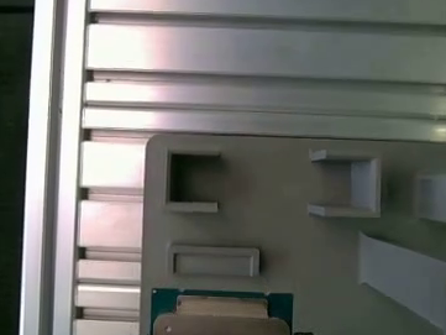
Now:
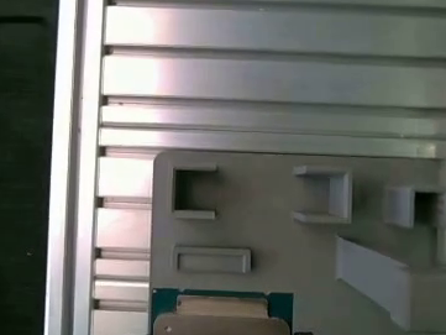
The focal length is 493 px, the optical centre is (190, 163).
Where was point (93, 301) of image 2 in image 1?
[75, 308]
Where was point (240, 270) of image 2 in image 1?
[247, 273]
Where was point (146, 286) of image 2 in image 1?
[136, 290]
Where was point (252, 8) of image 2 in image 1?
out of view
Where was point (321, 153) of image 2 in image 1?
[341, 137]
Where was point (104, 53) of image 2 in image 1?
[88, 21]
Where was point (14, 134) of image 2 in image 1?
[5, 128]
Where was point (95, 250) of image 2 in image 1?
[78, 249]
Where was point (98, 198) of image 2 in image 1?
[81, 189]
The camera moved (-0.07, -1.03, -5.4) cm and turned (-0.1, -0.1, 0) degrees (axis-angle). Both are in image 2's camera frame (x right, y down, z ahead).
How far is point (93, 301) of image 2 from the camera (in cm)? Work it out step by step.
Same point in image 1: (75, 308)
Lens distortion: small
Without the rotation = (75, 308) rotated by (0.1, 0.1, 0) degrees = (76, 307)
Disparity in x = 76 − 93 = -17 px
Pixels from centre = 76 − 190 = -114 px
Depth = (focal length × move right − pixels from centre × move ahead) ÷ disparity = (493 × (-0.07) − (-114) × (-5.4)) ÷ (-17) = (-34.51 − 615.6) ÷ (-17) = -650.11 ÷ (-17) = 38.2 cm
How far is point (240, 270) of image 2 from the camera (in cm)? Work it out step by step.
Same point in image 1: (247, 273)
Lens distortion: small
Without the rotation = (247, 273) rotated by (0.1, 0.1, 0) degrees = (248, 272)
Disparity in x = 248 − 240 = 8 px, too small to triangulate
Depth ≈ 36.5 cm
